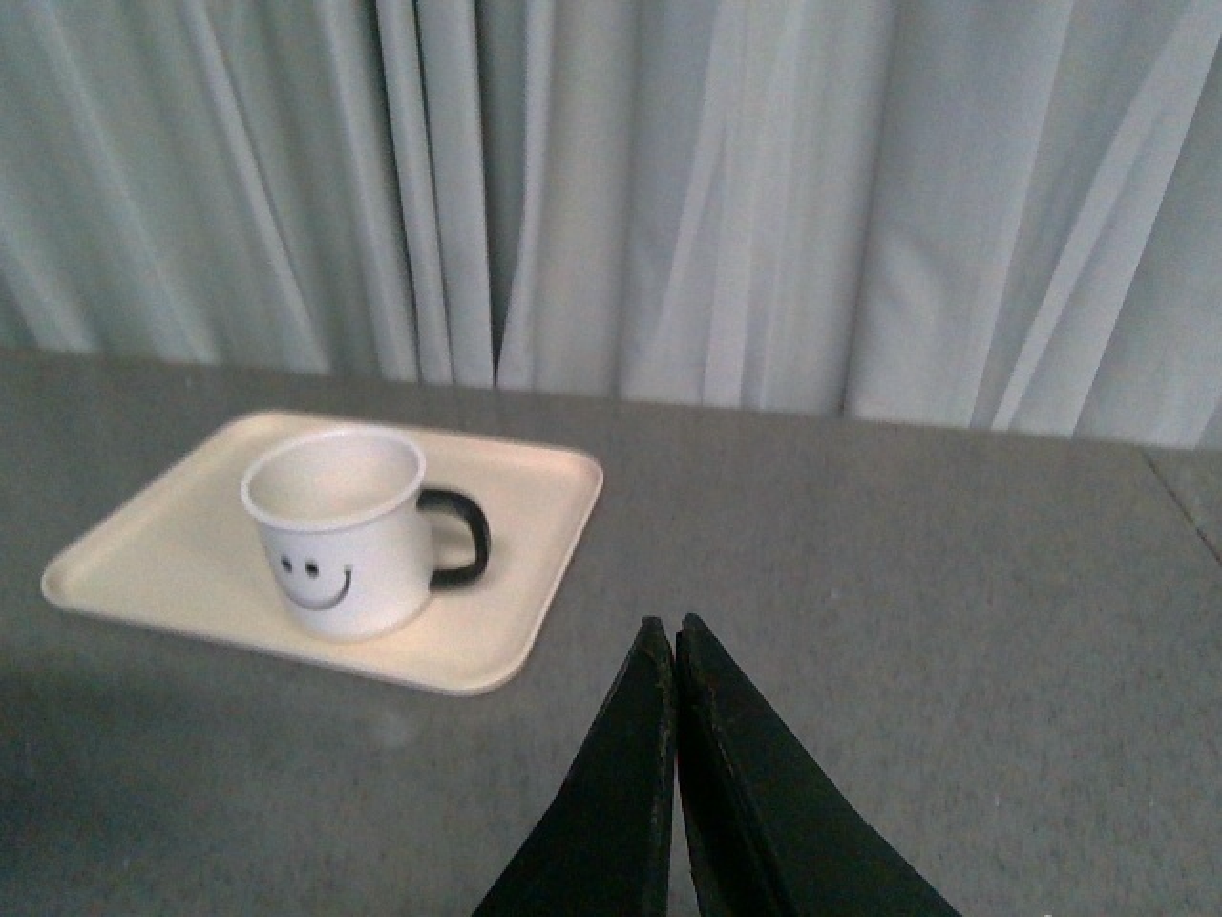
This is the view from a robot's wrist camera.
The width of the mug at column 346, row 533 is 3.9in.
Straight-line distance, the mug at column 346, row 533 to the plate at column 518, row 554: 5.4in.
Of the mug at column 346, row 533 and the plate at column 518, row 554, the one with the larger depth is the plate.
